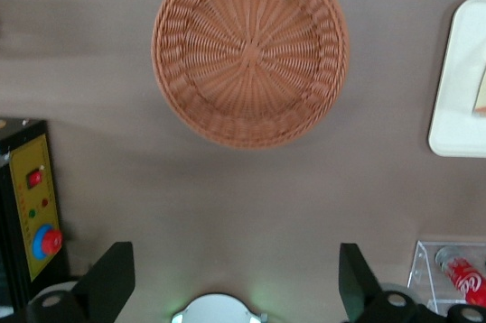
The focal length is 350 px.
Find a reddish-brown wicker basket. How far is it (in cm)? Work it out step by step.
Location: (251, 47)
Edge pixels: (151, 48), (349, 48)
Apparent size = 349 - 151 = 198 px
Real size ~ 29.1 cm
Distance from the camera = focal length * real size / apparent size = 350 * 29.1 / 198 = 51.4 cm
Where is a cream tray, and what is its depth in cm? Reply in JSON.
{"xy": [467, 124], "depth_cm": 61.4}
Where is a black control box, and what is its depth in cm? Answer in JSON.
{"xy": [28, 204], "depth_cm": 55.2}
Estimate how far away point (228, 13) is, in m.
0.541
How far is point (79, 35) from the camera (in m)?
0.559
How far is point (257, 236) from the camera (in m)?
0.683
